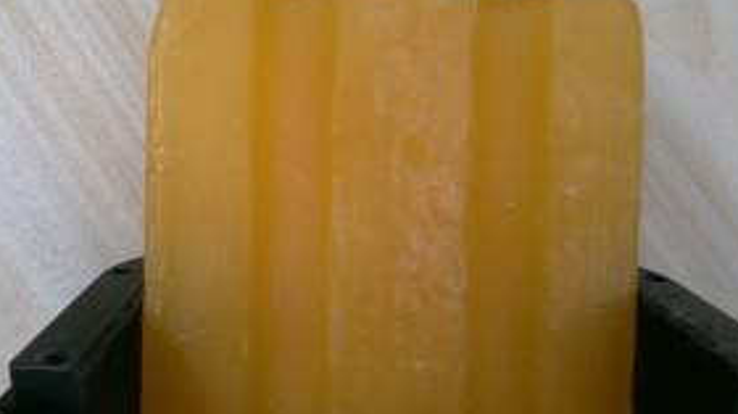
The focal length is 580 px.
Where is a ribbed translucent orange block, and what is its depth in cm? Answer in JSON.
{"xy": [394, 138], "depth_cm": 7.4}
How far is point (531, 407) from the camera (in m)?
0.08
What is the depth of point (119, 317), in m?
0.07
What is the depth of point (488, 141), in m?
0.07
